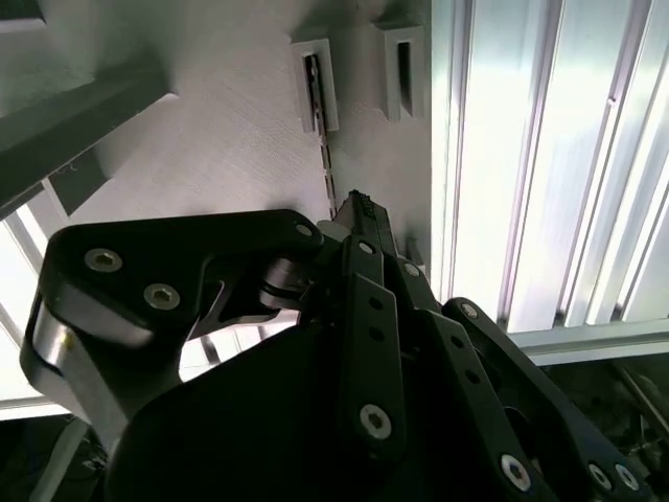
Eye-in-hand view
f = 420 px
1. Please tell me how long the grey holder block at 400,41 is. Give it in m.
0.035 meters
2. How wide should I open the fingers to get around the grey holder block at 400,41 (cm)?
1.7 centimeters
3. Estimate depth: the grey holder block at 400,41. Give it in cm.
15.6 centimeters
